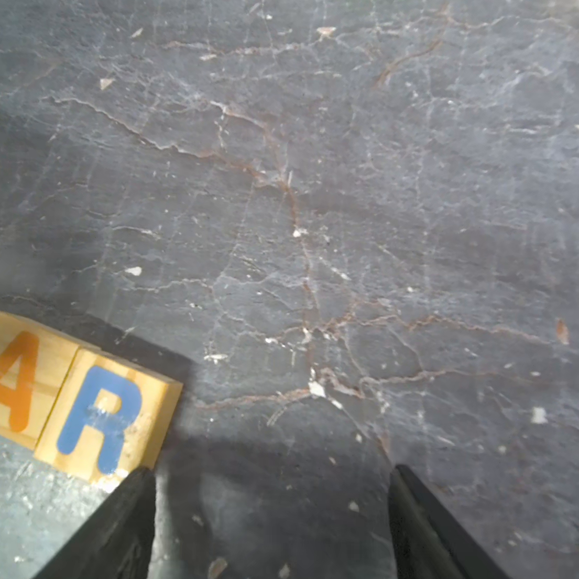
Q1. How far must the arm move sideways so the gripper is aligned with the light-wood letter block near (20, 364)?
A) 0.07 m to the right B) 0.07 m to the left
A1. B) 0.07 m to the left

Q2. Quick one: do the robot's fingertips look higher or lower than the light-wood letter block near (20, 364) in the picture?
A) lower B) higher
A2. A) lower

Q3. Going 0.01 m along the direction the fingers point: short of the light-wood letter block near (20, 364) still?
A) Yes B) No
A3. A) Yes

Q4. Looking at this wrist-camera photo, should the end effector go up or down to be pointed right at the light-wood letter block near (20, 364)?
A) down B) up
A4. B) up

